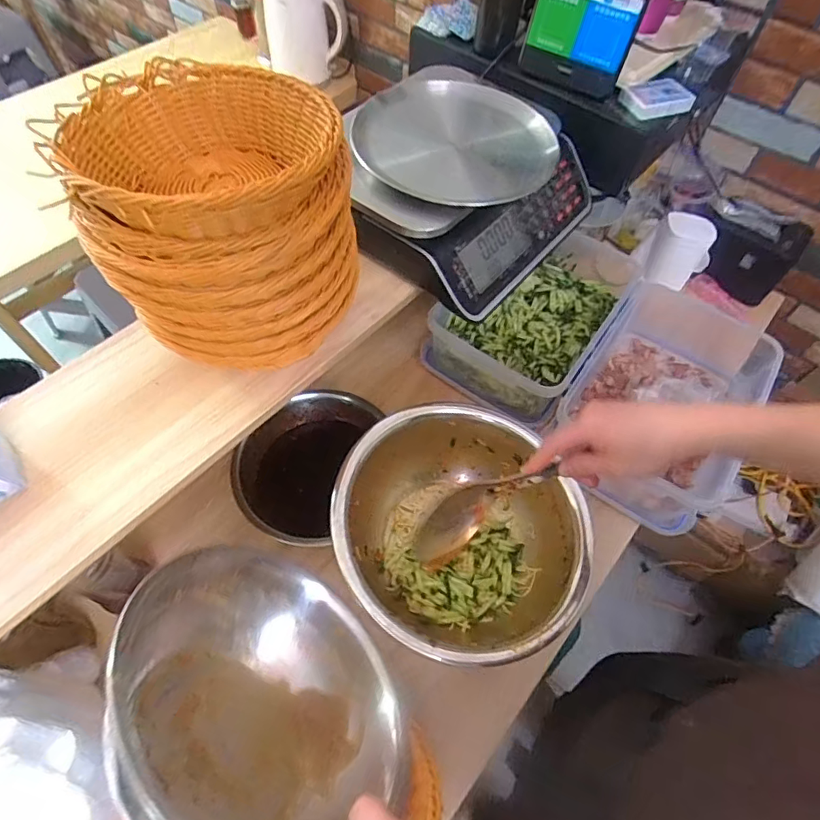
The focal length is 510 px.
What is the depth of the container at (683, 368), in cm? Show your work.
Opposite edges: (715, 306), (614, 508)
Actual span ≈ 35.8 cm
Span in pixels = √((715 − 614)² + (508 − 306)²) = 226 px
Distance from the camera = focal length × actual span / span in pixels = 510 × 35.8 / 226 = 80.8 cm
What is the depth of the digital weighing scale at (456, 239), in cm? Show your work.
Opposite edges: (352, 208), (590, 208)
Actual span ≈ 31.2 cm
Span in pixels = 590 − 352 = 238 px
Distance from the camera = focal length × actual span / span in pixels = 510 × 31.2 / 238 = 66.9 cm
